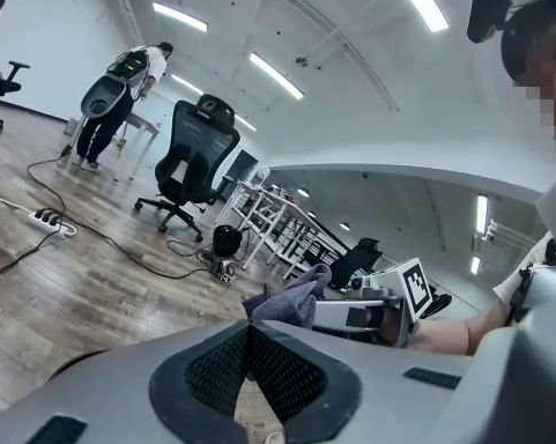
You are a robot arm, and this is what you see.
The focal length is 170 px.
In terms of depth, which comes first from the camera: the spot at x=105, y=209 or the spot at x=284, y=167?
the spot at x=105, y=209
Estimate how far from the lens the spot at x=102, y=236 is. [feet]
2.1 ft
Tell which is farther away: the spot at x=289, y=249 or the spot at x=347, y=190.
the spot at x=347, y=190
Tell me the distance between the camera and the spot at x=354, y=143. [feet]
11.0 ft
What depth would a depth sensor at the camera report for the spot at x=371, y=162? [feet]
9.6 ft
